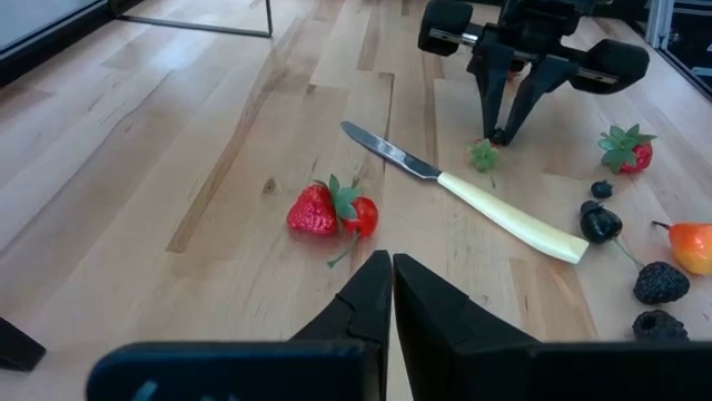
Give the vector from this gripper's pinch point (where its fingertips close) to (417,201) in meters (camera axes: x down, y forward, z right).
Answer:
(-0.021, 0.158, 0.033)

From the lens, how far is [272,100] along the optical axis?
34.6cm

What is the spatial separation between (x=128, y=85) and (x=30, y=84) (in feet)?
0.284

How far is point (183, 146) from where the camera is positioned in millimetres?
291

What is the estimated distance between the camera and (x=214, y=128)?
1.018 ft

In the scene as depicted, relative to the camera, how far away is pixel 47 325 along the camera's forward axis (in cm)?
18.5

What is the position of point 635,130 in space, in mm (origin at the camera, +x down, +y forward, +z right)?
(-61, 299, 232)

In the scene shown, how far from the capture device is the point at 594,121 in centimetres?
36.2

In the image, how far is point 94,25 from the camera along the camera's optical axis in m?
0.426

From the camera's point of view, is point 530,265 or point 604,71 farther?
point 604,71

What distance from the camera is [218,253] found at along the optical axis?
0.224 m

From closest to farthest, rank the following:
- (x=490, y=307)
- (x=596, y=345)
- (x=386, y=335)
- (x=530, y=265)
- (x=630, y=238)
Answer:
(x=596, y=345) < (x=386, y=335) < (x=490, y=307) < (x=530, y=265) < (x=630, y=238)

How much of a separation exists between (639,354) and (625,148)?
33.1 cm

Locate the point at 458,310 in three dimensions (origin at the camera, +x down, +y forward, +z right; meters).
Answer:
(0.020, 0.069, 0.019)

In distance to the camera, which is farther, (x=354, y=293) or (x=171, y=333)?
(x=171, y=333)

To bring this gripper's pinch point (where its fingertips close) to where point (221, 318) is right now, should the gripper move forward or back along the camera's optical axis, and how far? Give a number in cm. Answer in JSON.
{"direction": "forward", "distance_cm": 8.6}

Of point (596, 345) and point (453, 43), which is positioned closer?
point (596, 345)

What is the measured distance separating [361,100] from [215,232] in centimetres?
19.6

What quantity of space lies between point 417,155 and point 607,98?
25.7 cm

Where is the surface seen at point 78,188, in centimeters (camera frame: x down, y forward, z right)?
(-1.1, 25.2, -19.8)

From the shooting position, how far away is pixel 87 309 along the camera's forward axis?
0.633 feet

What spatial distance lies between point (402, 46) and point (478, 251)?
31.4 centimetres

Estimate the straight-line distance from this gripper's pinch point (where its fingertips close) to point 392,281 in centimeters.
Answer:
1.9

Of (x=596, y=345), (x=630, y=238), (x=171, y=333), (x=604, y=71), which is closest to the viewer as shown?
(x=596, y=345)

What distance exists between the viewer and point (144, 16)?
1.516ft

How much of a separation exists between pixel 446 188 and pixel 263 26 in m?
0.347

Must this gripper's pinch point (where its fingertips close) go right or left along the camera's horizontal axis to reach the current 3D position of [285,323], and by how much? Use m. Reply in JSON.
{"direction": "left", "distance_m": 0.050}
